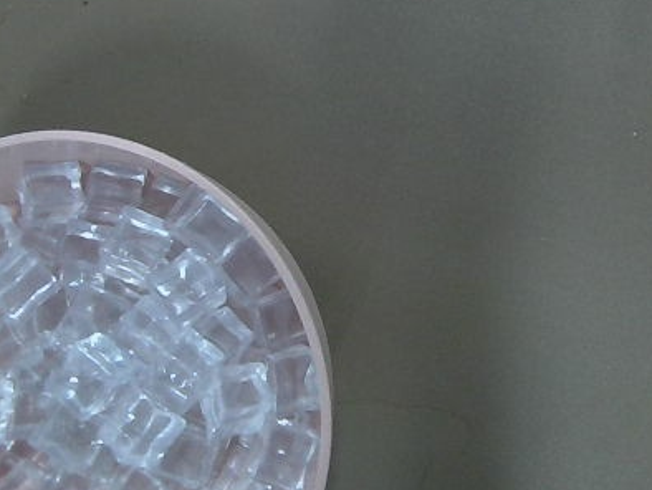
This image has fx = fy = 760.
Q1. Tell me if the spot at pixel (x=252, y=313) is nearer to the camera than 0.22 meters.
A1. no

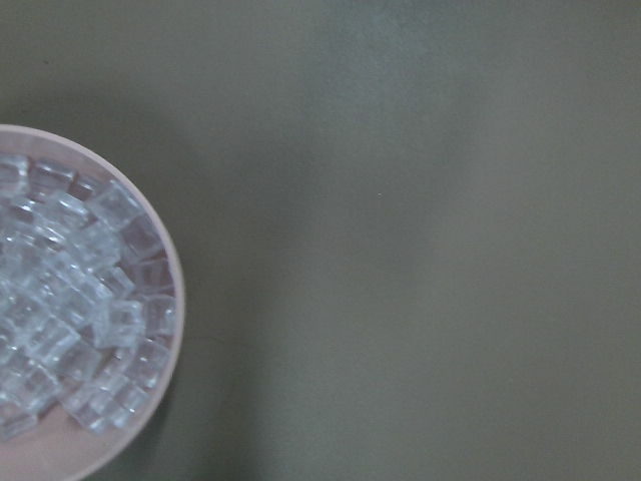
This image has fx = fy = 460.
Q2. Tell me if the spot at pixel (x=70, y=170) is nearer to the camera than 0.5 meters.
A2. yes

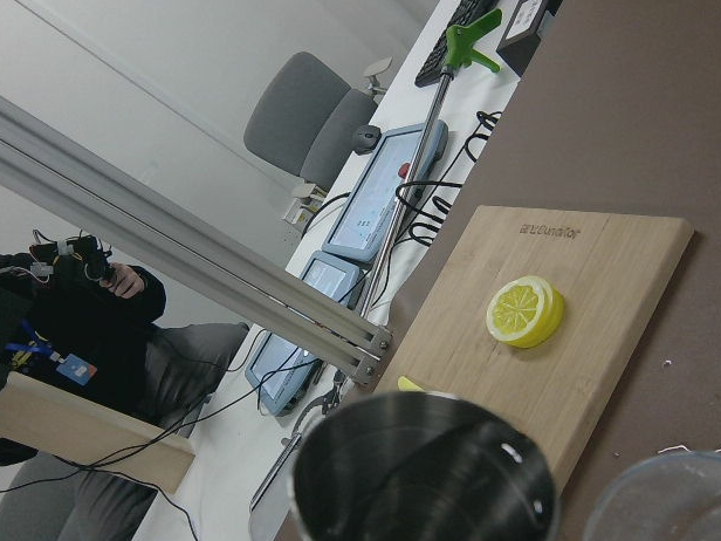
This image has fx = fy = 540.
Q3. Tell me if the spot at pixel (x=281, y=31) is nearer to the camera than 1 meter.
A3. no

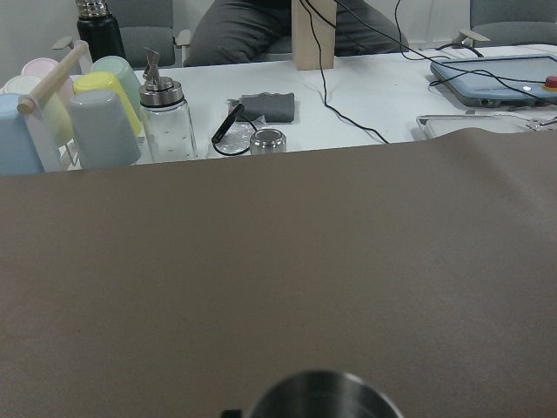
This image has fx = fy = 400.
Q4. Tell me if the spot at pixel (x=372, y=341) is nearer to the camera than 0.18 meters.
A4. no

